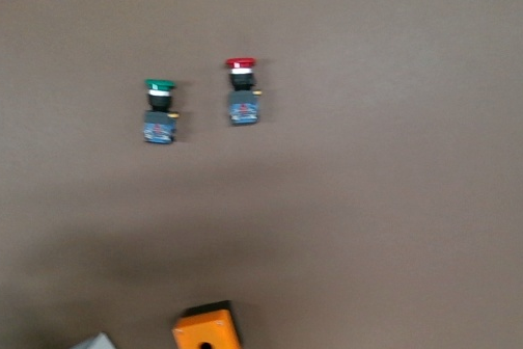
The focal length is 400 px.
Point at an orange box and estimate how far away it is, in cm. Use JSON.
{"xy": [204, 333], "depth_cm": 55.4}
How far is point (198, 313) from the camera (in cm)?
59.9
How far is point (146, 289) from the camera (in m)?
0.607
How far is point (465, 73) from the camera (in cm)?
49.8
